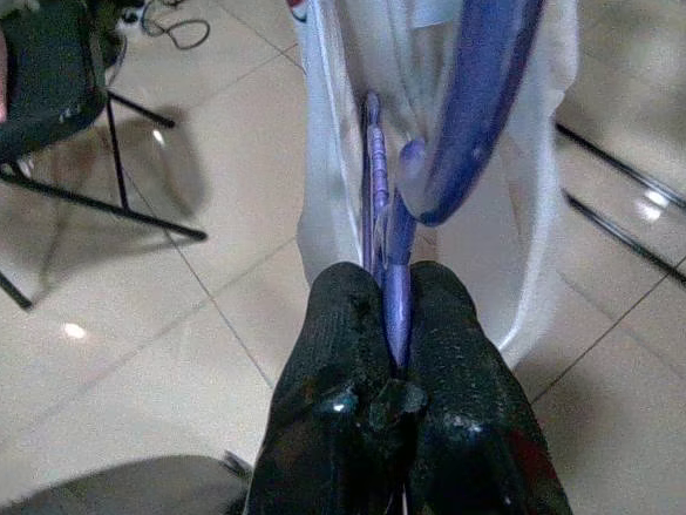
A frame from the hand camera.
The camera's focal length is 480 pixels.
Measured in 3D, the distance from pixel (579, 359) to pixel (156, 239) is 91 cm.
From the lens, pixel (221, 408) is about 87 cm away.
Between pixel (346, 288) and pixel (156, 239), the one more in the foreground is pixel (346, 288).
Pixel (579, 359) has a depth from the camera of 79 cm.
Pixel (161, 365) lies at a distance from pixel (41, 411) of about 25 cm.
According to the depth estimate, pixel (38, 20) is 91 cm from the camera.
